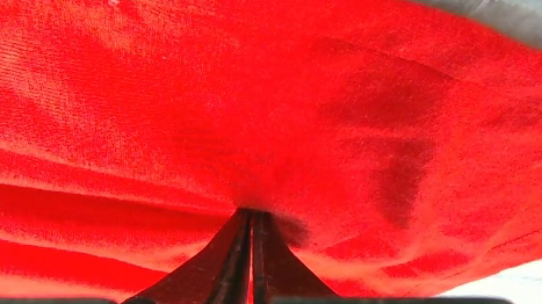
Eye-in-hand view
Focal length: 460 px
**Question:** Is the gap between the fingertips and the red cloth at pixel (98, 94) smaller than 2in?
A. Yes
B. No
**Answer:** B

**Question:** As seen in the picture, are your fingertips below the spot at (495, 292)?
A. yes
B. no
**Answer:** B

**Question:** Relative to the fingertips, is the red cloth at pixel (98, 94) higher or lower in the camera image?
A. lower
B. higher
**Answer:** B

